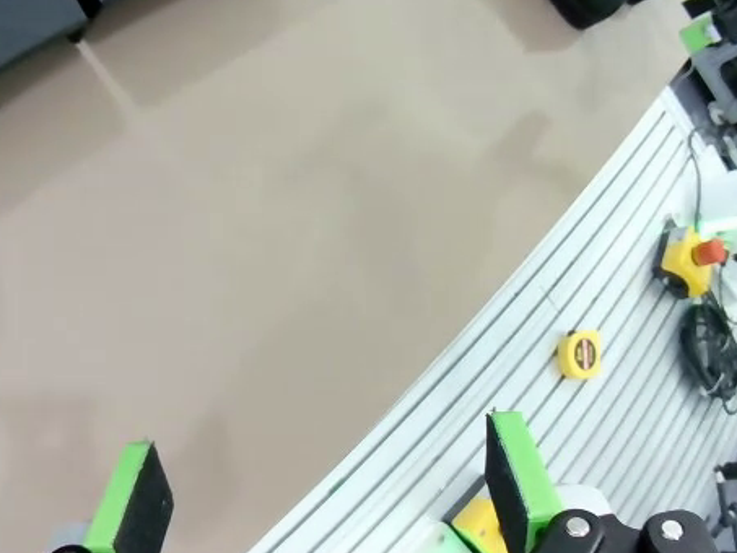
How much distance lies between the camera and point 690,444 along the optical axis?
31.72 inches

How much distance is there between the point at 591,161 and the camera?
595mm

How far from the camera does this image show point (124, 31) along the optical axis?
0.399 m

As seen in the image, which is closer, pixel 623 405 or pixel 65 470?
pixel 65 470

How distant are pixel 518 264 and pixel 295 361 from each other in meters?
0.226

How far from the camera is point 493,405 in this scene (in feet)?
2.143

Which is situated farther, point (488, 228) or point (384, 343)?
point (488, 228)

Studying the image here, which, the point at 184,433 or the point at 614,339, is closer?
the point at 184,433

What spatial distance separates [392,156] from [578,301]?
383 mm

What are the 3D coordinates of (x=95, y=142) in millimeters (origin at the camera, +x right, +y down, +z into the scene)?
(-191, -95, 378)

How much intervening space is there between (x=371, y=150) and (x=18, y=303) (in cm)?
29.4

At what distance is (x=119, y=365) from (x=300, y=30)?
0.306m

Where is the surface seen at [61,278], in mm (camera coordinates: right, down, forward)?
(-202, 2, 353)

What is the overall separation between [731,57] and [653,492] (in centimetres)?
229.1

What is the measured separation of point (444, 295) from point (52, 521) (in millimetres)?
341

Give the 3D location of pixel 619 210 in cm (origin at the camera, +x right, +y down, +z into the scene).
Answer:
(36.5, -9.4, 80.5)

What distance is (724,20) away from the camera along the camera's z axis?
1.382ft

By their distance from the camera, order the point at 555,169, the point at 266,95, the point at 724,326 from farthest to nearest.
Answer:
the point at 724,326
the point at 555,169
the point at 266,95

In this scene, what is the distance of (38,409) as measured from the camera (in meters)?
0.332

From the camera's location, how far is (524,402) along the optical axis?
673 millimetres

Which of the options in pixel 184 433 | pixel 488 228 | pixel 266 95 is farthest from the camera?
pixel 488 228

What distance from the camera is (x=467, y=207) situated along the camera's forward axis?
1.667ft

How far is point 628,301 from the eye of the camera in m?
0.783
